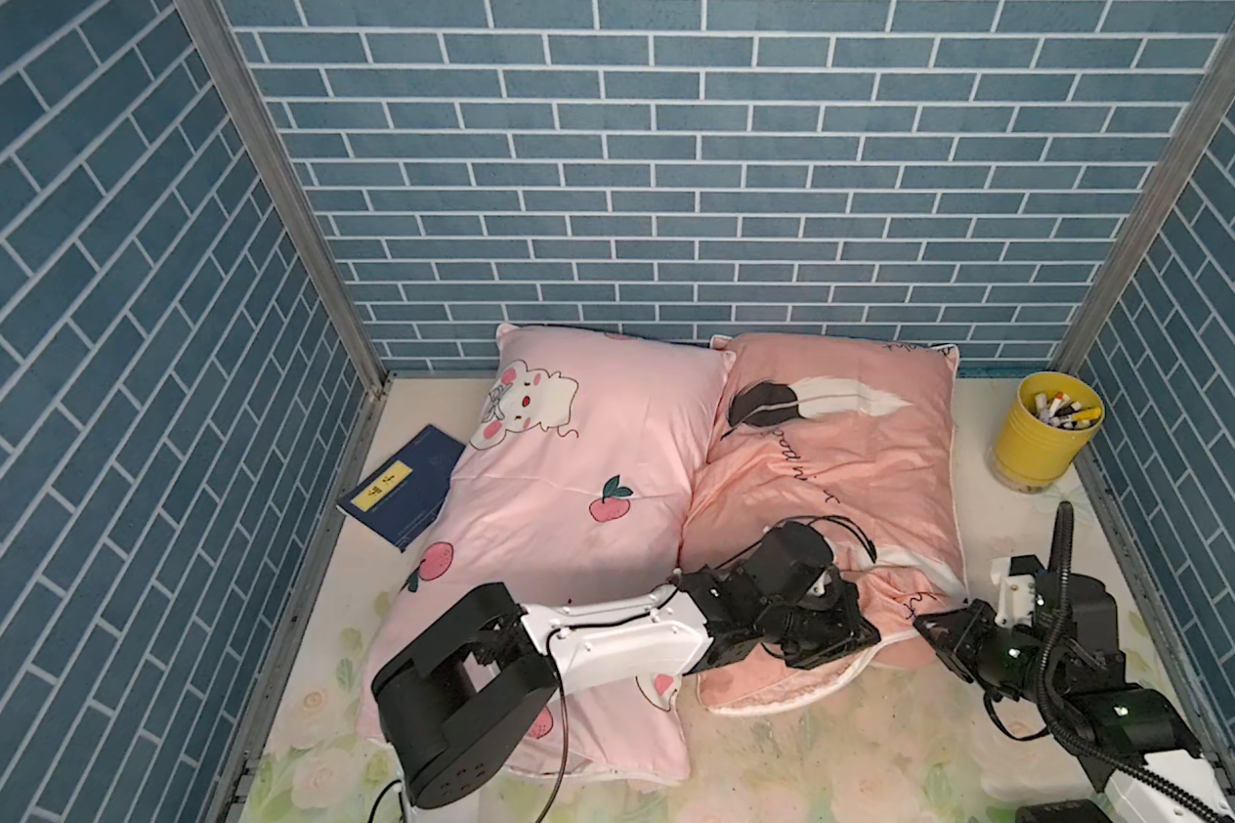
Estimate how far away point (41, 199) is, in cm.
62.4
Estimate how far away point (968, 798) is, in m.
0.817
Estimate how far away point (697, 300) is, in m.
1.156
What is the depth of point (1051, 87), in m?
0.901
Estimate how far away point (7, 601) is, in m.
0.593
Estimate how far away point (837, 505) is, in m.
0.947
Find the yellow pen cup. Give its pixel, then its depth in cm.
(1051, 421), 99.0 cm
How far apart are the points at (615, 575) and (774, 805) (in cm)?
31.4
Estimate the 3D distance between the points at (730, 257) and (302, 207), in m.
0.610
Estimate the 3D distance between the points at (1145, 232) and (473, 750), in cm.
109.8
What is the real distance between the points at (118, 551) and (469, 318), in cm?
60.0
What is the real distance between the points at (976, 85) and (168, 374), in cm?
99.8
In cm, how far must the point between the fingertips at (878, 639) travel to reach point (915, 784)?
17.9
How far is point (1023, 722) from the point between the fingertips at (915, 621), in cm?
20.4
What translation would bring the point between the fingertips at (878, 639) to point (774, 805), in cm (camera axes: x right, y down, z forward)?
-11.7, 18.7, 0.2
